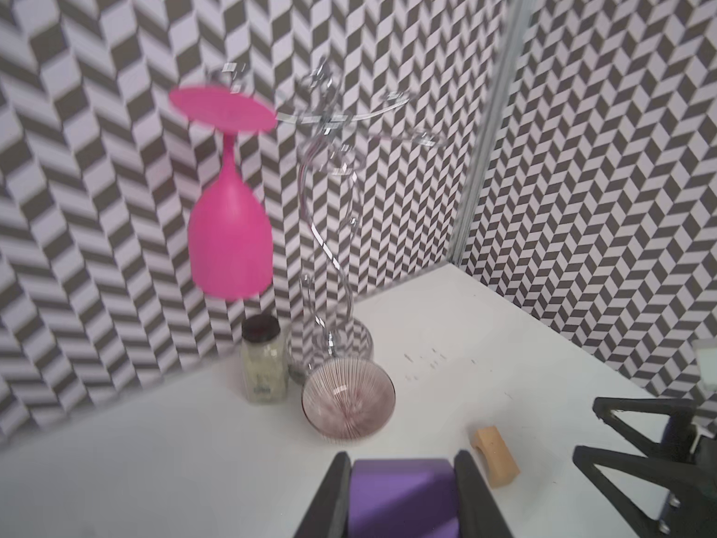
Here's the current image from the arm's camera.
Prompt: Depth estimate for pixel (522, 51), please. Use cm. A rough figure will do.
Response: 61

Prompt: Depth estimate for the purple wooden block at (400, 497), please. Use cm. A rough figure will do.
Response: 8

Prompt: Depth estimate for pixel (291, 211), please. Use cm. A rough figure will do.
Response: 51

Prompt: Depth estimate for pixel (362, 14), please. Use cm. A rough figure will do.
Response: 44

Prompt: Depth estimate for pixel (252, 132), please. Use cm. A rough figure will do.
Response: 26

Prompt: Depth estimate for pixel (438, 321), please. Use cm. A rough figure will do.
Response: 60

